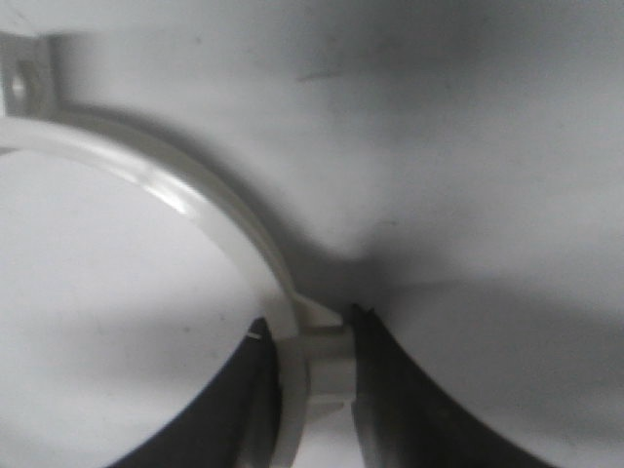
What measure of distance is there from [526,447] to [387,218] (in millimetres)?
76

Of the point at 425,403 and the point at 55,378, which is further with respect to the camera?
the point at 55,378

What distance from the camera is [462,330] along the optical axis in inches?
4.79

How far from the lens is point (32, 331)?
126 millimetres

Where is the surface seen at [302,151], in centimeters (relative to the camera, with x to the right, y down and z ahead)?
(-0.1, -1.6, 11.0)

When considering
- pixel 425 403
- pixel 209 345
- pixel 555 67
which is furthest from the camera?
pixel 209 345

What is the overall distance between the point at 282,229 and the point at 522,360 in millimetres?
70

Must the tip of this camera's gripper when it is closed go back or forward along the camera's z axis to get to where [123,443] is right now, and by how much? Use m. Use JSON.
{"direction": "forward", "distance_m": 0.018}

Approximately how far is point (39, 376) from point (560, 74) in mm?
147

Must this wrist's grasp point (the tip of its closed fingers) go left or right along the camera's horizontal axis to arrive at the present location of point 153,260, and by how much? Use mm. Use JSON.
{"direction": "left", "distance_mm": 41}

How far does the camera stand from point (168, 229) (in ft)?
0.379

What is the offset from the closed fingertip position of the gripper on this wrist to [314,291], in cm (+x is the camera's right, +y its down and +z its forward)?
(-0.2, -1.5, 0.3)

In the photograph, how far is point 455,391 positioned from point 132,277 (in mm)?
88

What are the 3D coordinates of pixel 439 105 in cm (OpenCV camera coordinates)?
(2.9, -2.6, 10.6)

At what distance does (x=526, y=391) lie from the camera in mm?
126

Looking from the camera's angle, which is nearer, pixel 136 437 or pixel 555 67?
pixel 555 67

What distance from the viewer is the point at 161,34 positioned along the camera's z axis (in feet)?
0.339

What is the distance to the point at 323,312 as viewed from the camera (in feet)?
0.362

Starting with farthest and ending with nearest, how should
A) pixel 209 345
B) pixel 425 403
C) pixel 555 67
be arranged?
pixel 209 345 > pixel 555 67 > pixel 425 403

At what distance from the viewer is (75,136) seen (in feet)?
0.301

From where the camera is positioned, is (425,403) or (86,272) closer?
(425,403)

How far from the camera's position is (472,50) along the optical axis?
102 mm

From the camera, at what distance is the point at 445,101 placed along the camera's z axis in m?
0.106

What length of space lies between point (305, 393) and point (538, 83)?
0.084m

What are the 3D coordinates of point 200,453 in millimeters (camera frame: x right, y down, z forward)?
(-14, 31, 64)

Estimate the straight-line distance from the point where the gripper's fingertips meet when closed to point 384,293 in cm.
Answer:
2.1
